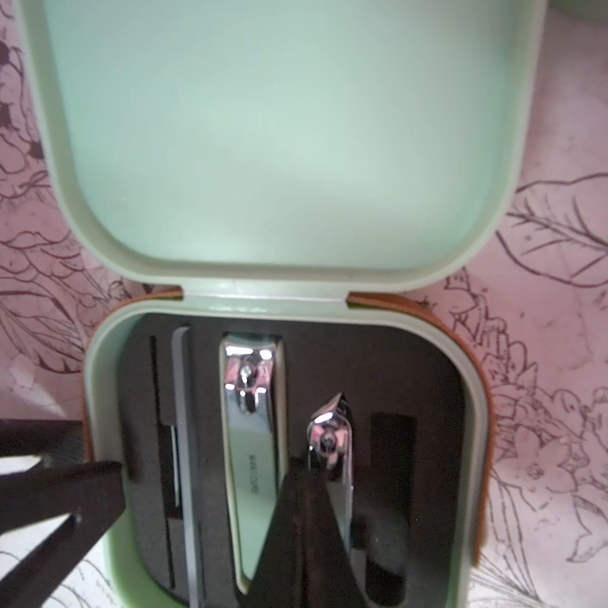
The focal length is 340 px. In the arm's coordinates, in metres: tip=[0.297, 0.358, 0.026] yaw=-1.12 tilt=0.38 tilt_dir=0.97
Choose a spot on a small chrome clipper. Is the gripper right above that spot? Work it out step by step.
Small chrome clipper: at (331, 436)
Spot straight below the gripper: (313, 458)
Gap right in the picture ≈ 0.008 m
Gap up in the picture ≈ 0.016 m
Picture right, in the arm's axes = (cos(yaw), sin(yaw)) = (cos(-1.12), sin(-1.12)) = (0.436, -0.900)
Picture up, in the arm's axes = (-sin(yaw), cos(yaw)) = (0.900, 0.436)
Move = gap right × picture right + gap up × picture up = 0.008 × (0.436, -0.900) + 0.016 × (0.900, 0.436) = (0.018, 0.000) m
Goal = tip + move = (0.297, 0.358) + (0.018, 0.000) = (0.315, 0.358) m
Distance to move = √(0.018² + 0.000²) = 0.018 m
Lined up (within 0.02 m)? 0.018 < 0.02, so yes
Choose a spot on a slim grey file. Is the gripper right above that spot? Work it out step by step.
Slim grey file: at (184, 420)
Spot straight below the gripper: (313, 458)
Gap right in the picture ≈ -0.035 m
Gap up in the picture ≈ 0.017 m
Picture right, in the arm's axes = (cos(yaw), sin(yaw)) = (cos(-1.12), sin(-1.12)) = (0.436, -0.900)
Picture up, in the arm's axes = (-sin(yaw), cos(yaw)) = (0.900, 0.436)
Move = gap right × picture right + gap up × picture up = -0.035 × (0.436, -0.900) + 0.017 × (0.900, 0.436) = (0.000, 0.039) m
Goal = tip + move = (0.297, 0.358) + (0.000, 0.039) = (0.297, 0.397) m
Distance to move = √(0.000² + 0.039²) = 0.039 m
Lined up (within 0.02 m)? 0.039 ≥ 0.02, so no
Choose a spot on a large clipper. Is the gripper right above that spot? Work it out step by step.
Large clipper: at (253, 420)
Spot straight below the gripper: (313, 458)
Gap right in the picture ≈ -0.014 m
Gap up in the picture ≈ 0.020 m
Picture right, in the arm's axes = (cos(yaw), sin(yaw)) = (cos(-1.12), sin(-1.12)) = (0.436, -0.900)
Picture up, in the arm's axes = (-sin(yaw), cos(yaw)) = (0.900, 0.436)
Move = gap right × picture right + gap up × picture up = -0.014 × (0.436, -0.900) + 0.020 × (0.900, 0.436) = (0.012, 0.021) m
Goal = tip + move = (0.297, 0.358) + (0.012, 0.021) = (0.309, 0.379) m
Distance to move = √(0.012² + 0.021²) = 0.024 m
Lined up (within 0.02 m)? 0.024 ≥ 0.02, so no
